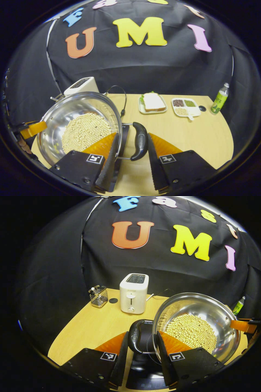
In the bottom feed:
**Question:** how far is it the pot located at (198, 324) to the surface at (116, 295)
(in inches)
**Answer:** 18.5 inches

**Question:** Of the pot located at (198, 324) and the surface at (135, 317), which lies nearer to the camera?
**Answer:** The pot located at (198, 324)

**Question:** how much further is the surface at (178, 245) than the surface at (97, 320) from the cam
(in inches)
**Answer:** 4.5 inches

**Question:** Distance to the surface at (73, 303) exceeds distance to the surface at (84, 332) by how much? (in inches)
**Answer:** 13.2 inches

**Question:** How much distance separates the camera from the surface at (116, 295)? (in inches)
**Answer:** 21.6 inches

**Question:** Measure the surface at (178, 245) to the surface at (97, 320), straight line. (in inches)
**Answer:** 28.4 inches

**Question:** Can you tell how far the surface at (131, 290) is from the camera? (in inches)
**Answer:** 13.1 inches

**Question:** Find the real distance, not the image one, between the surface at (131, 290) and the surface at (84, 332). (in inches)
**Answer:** 10.7 inches

